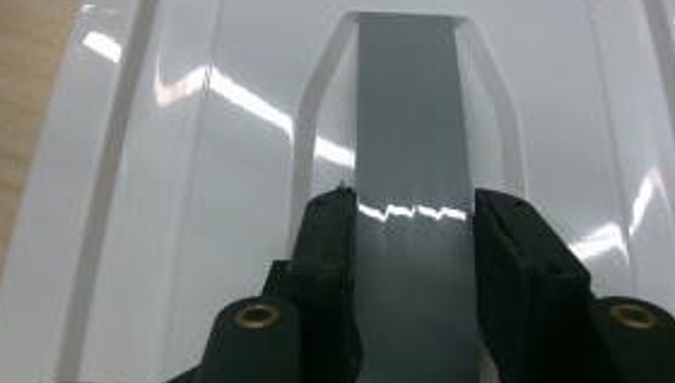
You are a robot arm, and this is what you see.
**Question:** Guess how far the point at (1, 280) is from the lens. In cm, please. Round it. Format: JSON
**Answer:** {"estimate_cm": 13}

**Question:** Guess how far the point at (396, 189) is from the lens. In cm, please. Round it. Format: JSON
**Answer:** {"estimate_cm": 10}

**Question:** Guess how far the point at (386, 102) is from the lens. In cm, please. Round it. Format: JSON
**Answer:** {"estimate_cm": 11}

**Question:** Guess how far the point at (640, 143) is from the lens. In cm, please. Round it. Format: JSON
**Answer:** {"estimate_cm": 14}

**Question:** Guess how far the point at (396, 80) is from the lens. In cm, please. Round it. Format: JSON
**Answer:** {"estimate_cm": 12}

